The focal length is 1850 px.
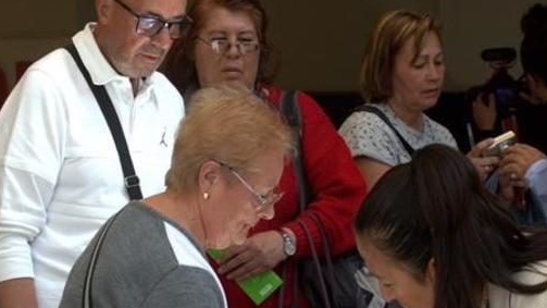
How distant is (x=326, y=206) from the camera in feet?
16.2

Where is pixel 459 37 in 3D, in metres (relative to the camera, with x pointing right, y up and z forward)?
(1.29, 0.80, 12.86)

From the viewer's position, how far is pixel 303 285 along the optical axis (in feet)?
15.9

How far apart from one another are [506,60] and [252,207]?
5025 millimetres

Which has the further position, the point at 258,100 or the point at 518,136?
the point at 518,136

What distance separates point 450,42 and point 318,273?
8.27 metres

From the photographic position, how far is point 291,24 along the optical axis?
14.0 m

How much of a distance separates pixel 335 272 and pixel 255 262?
0.28 metres

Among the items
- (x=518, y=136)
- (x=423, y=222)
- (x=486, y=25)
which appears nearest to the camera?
(x=423, y=222)

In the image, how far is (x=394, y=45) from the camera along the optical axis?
5.55 m

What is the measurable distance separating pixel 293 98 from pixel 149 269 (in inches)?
83.7

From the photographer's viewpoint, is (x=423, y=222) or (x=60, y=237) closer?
(x=423, y=222)

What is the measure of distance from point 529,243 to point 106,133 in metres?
1.47

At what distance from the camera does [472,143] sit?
6.82 metres

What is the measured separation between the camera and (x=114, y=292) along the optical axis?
308cm

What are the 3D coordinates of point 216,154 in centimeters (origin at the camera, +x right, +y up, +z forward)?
(-10, 0, 318)

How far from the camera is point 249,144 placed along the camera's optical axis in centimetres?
318

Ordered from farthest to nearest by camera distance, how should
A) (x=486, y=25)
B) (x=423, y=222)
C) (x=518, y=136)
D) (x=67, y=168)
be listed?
1. (x=486, y=25)
2. (x=518, y=136)
3. (x=67, y=168)
4. (x=423, y=222)

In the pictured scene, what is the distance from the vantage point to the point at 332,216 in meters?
4.92

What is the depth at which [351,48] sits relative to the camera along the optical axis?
1379 cm

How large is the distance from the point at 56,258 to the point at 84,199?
0.48ft

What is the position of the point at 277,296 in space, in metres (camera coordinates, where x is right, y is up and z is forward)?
(0.01, -0.37, 4.78)

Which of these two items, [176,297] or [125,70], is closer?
[176,297]
